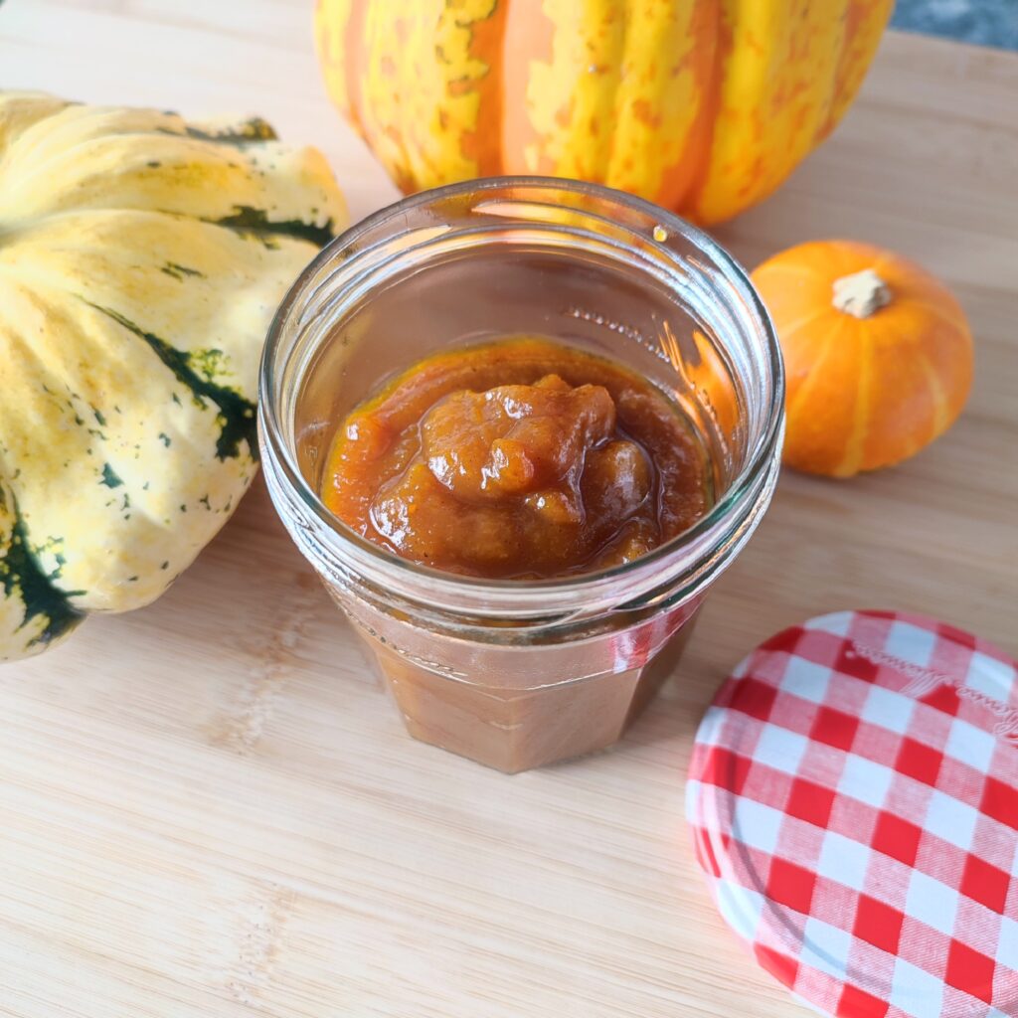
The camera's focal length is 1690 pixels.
Operator: Can you estimate how wide the jar rim actually is? (in cm) Format: JSON
Robot: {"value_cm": 8.5}
Operator: Is the breadth of the decorative gourd near (864, 354) smaller than 2.5 centimeters? Format: JSON
Robot: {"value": false}
Operator: Tell me the actual length of the orange pumpkin spread. (in cm) Format: JSON
Robot: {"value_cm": 6.6}
Operator: From the camera's point of view, which is nearer: the orange pumpkin spread or the decorative gourd near (864, 354)? Format: JSON
Robot: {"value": "orange pumpkin spread"}
Operator: Report the depth value at the jar base. (in cm) Format: JSON
Robot: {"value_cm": 30.3}
